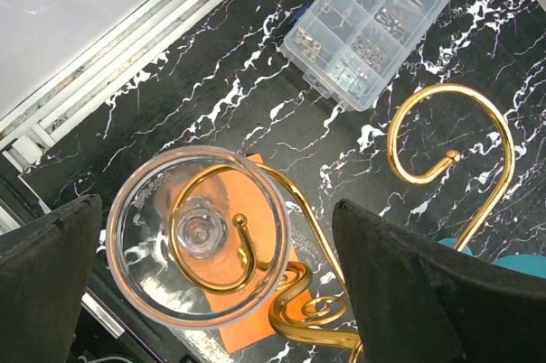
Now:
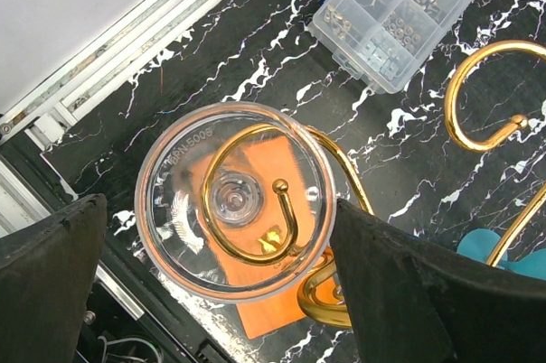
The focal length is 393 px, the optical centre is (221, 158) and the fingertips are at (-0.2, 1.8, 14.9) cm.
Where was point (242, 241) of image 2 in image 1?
[206, 272]
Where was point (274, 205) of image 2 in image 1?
[235, 237]
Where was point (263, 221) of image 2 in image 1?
[226, 252]
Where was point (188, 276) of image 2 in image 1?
[155, 305]
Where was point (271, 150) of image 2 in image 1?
[235, 181]
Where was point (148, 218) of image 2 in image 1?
[117, 251]
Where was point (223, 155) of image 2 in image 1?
[187, 193]
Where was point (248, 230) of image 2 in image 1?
[211, 261]
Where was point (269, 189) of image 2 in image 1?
[231, 222]
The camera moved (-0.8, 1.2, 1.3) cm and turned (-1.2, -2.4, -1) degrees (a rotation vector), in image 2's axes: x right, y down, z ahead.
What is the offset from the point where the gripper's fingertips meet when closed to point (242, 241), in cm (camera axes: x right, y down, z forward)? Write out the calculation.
Match in image 1: (206, 272)
Lens distortion: small
Corrected for the turn = (206, 272) rotated by (1.2, 2.4, 1) degrees = (221, 263)
Disparity in y = 263 − 241 = 22 px
Pixels from centre = 263 − 158 = 105 px
Depth = (focal length × move down − pixels from centre × move ahead) ÷ disparity = (393 × 1.2 − 105 × 1.3) ÷ 22 = (471.6 − 136.5) ÷ 22 = 335.1 ÷ 22 = 15.2 cm
Right of the camera = (x − centre x) × depth ÷ focal length = (242 − 221) × 15.2 ÷ 393 = 0.8 cm
Down from the camera = (y − centre y) × depth ÷ focal length = (241 − 158) × 15.2 ÷ 393 = 3.2 cm
Offset = (right, down, depth) − fingertips = (0.8, 3.2, 15.2) − (-0.2, 1.8, 14.9) = (1.0, 1.4, 0.3) cm
Between the fingers? maybe
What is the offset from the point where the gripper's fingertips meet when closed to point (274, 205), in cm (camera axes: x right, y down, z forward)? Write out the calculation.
Match in image 1: (235, 237)
Lens distortion: small
Corrected for the turn = (235, 237) rotated by (1.2, 2.4, 1) degrees = (250, 229)
Disparity in x = 250 − 274 = -24 px
Pixels from centre = 250 − 221 = 29 px
Depth = (focal length × move right − pixels from centre × move ahead) ÷ disparity = (393 × (-0.8) − 29 × 1.3) ÷ (-24) = (-314.4 − 37.7) ÷ (-24) = -352.1 ÷ (-24) = 14.7 cm
Right of the camera = (x − centre x) × depth ÷ focal length = (274 − 221) × 14.7 ÷ 393 = 2.0 cm
Down from the camera = (y − centre y) × depth ÷ focal length = (205 − 158) × 14.7 ÷ 393 = 1.8 cm
Offset = (right, down, depth) − fingertips = (2.0, 1.8, 14.7) − (-0.2, 1.8, 14.9) = (2.2, 0.0, -0.2) cm
Between the fingers? maybe
